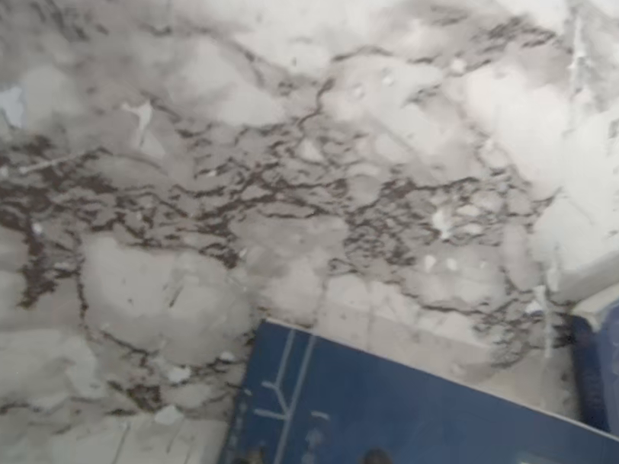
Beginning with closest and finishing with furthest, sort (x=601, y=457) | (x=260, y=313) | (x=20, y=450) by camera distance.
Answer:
(x=20, y=450) < (x=260, y=313) < (x=601, y=457)

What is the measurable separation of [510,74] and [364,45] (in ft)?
0.197

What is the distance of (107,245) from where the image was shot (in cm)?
11.0

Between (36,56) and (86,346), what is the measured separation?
0.057 metres

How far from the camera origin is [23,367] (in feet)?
0.341

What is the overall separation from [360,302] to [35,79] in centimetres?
9.4

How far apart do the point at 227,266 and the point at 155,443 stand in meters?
0.039

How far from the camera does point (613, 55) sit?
0.200 metres

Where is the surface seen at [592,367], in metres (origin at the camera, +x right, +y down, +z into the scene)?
(0.094, 0.041, 0.178)

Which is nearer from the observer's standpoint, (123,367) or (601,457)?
(123,367)

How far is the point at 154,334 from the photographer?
0.116m

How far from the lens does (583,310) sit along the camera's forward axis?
0.180 m

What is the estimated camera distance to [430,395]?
147 millimetres

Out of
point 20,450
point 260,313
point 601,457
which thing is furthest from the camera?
point 601,457

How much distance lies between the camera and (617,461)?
17.3 centimetres

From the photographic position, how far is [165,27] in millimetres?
114

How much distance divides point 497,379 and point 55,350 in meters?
0.130

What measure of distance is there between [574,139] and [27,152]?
0.178m

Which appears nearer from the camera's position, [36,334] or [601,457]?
[36,334]

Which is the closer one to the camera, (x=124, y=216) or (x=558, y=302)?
(x=124, y=216)

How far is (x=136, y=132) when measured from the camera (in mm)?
112

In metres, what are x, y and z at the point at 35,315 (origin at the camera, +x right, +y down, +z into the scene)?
(-0.055, 0.015, 0.104)

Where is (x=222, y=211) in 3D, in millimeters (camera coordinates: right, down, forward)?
(-21, -5, 123)
